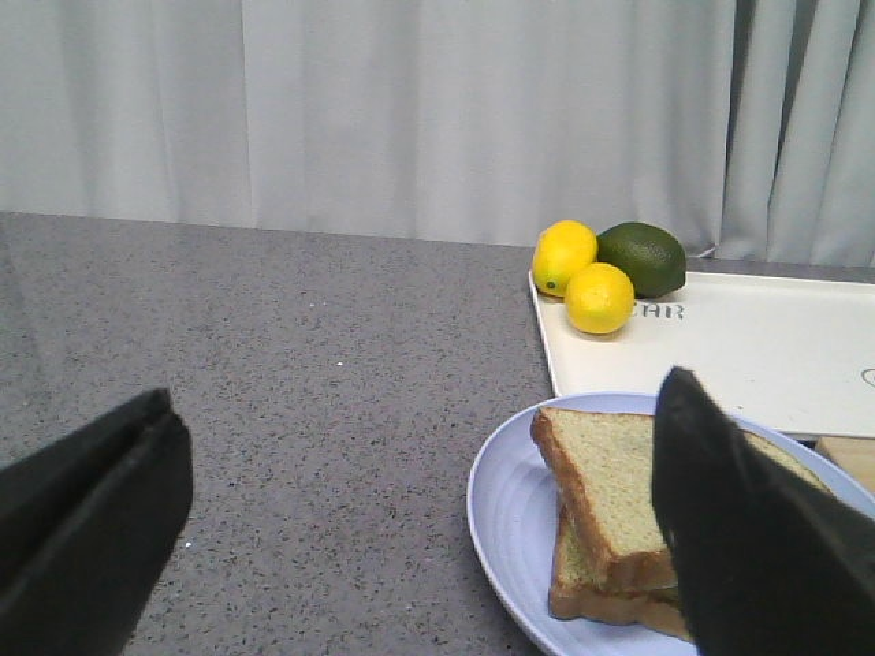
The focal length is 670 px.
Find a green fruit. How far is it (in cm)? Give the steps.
Position in the image: (636, 246)
Edges: (614, 227), (678, 288)
Apparent size = sqrt((678 - 614)^2 + (288 - 227)^2) = 88 px
True size: about 8.3 cm
Depth = focal length * true size / apparent size = 670 * 8.3 / 88 = 63.2 cm
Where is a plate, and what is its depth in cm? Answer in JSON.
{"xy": [512, 488], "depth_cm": 39.1}
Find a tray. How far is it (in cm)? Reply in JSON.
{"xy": [779, 349], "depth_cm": 58.6}
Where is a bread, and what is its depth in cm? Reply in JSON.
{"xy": [576, 593], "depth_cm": 31.2}
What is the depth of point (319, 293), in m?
0.626
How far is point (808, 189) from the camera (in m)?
0.737
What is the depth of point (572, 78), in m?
0.692
